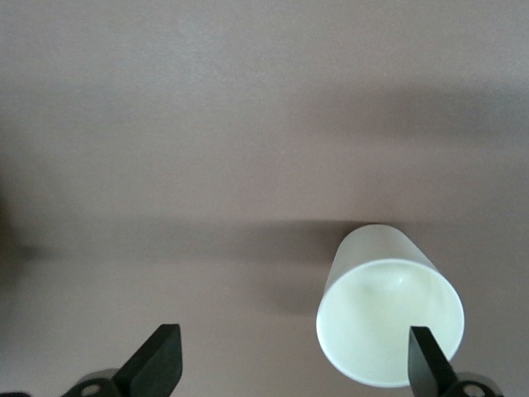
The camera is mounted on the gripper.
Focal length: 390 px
Straight-line distance, gripper fingertips to the white cup? Roughly is fine.

13 centimetres

